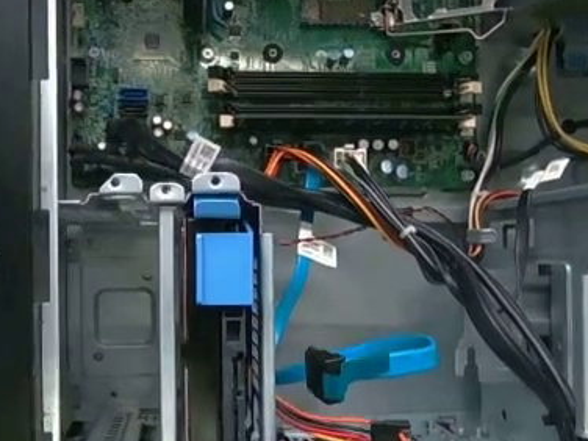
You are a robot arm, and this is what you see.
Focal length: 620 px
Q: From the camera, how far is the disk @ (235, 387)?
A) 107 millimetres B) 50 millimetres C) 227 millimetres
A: C
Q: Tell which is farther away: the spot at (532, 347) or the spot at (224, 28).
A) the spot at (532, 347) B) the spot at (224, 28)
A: B
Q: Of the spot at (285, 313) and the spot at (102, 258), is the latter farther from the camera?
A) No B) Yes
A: B
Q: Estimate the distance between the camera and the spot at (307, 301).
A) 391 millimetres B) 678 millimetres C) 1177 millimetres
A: A
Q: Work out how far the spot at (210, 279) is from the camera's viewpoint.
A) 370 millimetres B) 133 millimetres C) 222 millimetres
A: C
